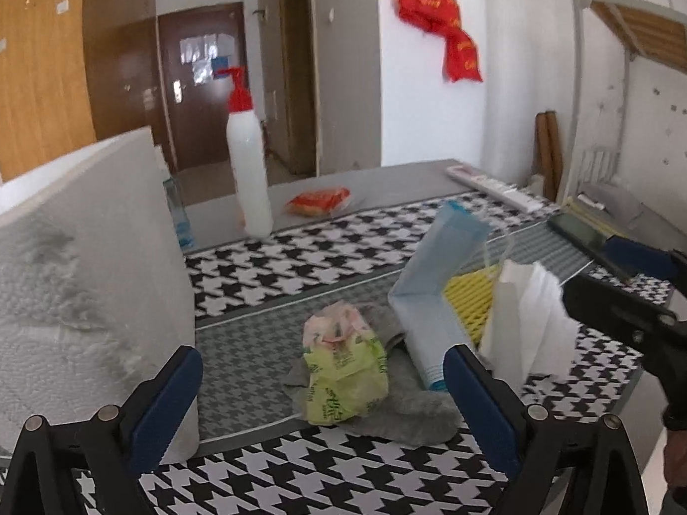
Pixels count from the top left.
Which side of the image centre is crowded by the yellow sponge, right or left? right
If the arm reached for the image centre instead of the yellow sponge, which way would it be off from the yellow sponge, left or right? left
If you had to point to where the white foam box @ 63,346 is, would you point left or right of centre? left
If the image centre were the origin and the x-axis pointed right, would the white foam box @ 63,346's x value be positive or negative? negative
